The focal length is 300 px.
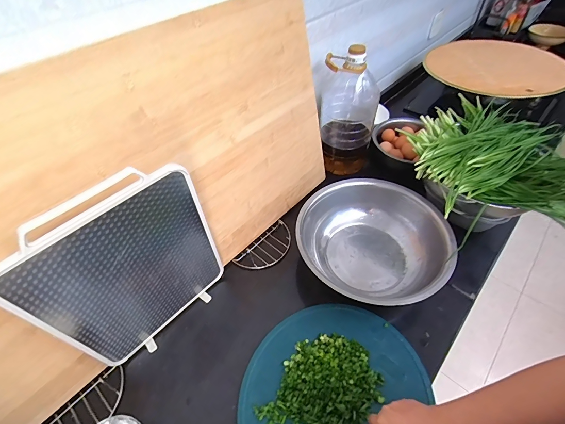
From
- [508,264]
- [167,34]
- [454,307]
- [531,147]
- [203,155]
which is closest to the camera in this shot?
[167,34]

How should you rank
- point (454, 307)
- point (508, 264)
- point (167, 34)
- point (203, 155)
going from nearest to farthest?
1. point (167, 34)
2. point (203, 155)
3. point (454, 307)
4. point (508, 264)

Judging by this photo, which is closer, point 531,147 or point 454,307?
point 454,307

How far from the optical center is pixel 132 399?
561 mm

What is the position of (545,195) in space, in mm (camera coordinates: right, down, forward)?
(552, -34, 622)

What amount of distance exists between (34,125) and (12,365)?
37.8 centimetres

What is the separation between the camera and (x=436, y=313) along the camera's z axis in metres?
0.647

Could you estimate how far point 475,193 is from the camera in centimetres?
66.0

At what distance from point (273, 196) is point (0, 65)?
21.26 inches

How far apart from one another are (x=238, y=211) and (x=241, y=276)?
6.30 inches

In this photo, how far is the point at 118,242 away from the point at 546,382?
0.566m

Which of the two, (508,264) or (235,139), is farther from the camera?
(508,264)

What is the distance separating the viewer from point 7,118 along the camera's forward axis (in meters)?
0.370

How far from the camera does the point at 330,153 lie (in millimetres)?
918

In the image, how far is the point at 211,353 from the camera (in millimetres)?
609

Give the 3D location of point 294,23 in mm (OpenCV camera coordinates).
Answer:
(24, -397, 623)

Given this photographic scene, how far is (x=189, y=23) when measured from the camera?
0.476 meters

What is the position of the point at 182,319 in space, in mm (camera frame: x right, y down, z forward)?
(-223, 239, 657)

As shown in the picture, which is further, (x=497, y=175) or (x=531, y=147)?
(x=531, y=147)

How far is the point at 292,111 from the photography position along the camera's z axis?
2.325ft

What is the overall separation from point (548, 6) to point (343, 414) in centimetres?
226.4

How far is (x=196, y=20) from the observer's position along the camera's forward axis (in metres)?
0.483

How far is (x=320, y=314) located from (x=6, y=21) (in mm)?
666
